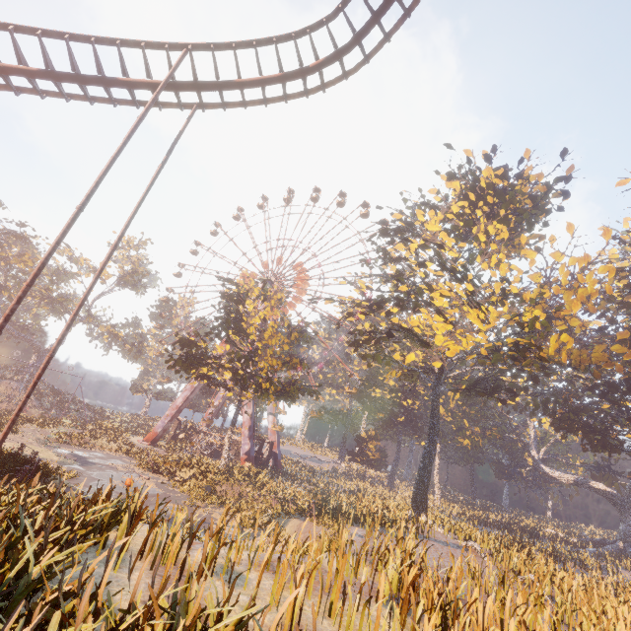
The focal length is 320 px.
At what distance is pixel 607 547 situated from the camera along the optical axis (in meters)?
38.6

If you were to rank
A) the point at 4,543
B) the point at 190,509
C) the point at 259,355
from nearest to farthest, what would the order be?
the point at 4,543 < the point at 190,509 < the point at 259,355

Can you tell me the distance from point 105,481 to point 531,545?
115 feet

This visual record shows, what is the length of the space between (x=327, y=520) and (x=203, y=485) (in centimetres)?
1426

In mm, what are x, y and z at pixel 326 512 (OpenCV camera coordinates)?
(608, 10550, 16922)

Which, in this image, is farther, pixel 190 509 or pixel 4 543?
pixel 190 509

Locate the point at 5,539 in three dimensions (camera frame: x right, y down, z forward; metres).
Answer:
(-4.31, 3.12, 4.38)

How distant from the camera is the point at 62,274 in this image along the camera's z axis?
53875 mm

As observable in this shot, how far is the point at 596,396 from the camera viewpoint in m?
34.1

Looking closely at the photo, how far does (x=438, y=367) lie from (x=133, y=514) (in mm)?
23050

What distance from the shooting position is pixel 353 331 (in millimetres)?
32844

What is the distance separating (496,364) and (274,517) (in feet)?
66.0

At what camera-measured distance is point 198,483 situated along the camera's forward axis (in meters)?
24.4

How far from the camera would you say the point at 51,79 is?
12.1m

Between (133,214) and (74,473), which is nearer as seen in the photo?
(133,214)

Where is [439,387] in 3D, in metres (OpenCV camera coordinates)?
(10.71, 6.27, 27.30)

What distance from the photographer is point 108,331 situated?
54219 millimetres

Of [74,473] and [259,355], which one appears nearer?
[74,473]

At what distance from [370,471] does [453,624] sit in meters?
67.2

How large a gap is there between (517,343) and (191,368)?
2589cm

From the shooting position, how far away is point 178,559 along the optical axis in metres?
7.36

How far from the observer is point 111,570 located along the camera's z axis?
617 centimetres

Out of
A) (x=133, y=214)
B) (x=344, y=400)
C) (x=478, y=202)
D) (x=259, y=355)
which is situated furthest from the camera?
(x=344, y=400)
